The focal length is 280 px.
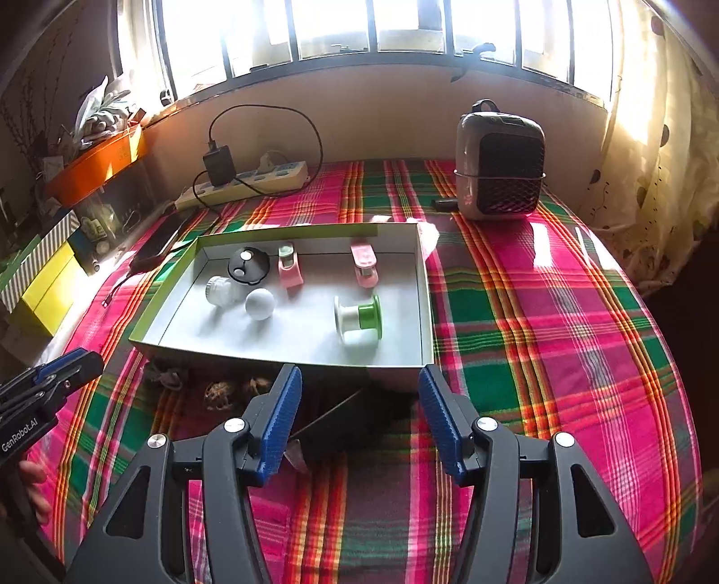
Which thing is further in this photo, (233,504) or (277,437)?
(277,437)

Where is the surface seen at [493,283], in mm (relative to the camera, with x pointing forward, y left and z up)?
(233, -125, 16)

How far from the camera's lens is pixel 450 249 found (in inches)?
10.64

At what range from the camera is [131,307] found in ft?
0.857

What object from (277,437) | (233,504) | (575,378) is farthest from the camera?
(575,378)

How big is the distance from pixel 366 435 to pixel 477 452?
0.315 feet

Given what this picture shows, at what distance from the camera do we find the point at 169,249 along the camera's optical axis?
1.085 ft

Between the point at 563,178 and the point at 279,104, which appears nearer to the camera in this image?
the point at 279,104

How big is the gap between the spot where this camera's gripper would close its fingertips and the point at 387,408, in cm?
4.8

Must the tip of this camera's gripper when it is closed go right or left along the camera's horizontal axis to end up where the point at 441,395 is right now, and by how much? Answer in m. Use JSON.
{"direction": "right", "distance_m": 0.028}

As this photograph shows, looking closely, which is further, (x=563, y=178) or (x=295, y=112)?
(x=563, y=178)

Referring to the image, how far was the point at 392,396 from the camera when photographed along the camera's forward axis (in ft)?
0.556

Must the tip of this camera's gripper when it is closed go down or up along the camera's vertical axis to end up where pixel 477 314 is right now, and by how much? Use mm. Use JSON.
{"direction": "up", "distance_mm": 26}

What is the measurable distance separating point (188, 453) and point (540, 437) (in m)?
0.190

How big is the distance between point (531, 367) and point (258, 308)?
0.217 metres

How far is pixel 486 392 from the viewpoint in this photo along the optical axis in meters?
0.164

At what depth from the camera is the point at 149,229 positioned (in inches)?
16.70

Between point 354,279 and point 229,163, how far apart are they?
0.365 m

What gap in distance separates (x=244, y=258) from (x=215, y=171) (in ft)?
0.937

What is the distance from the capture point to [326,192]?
0.395 meters

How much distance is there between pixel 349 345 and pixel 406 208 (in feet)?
0.712

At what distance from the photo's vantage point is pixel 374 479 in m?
0.136

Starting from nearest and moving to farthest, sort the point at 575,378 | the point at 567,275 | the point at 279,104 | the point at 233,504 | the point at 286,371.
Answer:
the point at 233,504 → the point at 286,371 → the point at 575,378 → the point at 567,275 → the point at 279,104

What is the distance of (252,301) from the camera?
211 millimetres

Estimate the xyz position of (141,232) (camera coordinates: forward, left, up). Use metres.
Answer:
(0.423, 0.438, 0.140)

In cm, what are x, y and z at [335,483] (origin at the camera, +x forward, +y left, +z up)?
(13.6, 1.3, -10.6)

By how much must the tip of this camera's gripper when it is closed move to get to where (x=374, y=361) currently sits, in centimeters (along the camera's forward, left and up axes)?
(6.0, -1.1, -0.6)
